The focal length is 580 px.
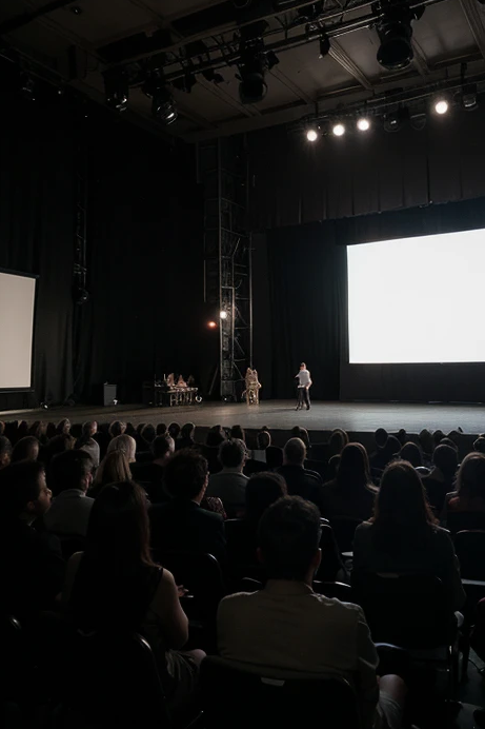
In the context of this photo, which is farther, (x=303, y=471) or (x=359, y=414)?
(x=359, y=414)

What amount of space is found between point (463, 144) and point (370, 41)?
9.70 feet

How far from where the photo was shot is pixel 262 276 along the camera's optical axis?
16.0 meters

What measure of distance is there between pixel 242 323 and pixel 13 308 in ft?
20.8

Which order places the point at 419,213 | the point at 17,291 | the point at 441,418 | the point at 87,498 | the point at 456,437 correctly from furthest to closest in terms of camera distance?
1. the point at 419,213
2. the point at 17,291
3. the point at 441,418
4. the point at 456,437
5. the point at 87,498

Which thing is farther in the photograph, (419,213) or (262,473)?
(419,213)

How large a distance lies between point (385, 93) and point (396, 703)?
1254 cm

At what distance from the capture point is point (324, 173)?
45.8 ft

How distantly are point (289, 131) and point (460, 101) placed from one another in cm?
354

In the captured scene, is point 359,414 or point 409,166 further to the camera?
point 409,166

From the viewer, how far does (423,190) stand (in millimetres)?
12726

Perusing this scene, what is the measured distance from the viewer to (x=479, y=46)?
10.9m

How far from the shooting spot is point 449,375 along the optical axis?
13.5m

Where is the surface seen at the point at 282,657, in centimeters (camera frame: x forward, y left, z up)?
(144, -10, -72)

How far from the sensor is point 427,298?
1289cm

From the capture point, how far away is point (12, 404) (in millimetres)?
11613

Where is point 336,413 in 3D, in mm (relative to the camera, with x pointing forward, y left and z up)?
(10990, -1762, -920)

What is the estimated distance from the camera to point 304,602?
59.0 inches

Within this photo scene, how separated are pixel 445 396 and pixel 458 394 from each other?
286 mm

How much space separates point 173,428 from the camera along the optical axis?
6462mm

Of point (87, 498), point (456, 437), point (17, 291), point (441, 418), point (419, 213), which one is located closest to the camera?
point (87, 498)

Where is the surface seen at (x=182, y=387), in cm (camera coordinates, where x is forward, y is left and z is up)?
(1431, 148, -56)

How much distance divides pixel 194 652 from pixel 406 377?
1283 cm
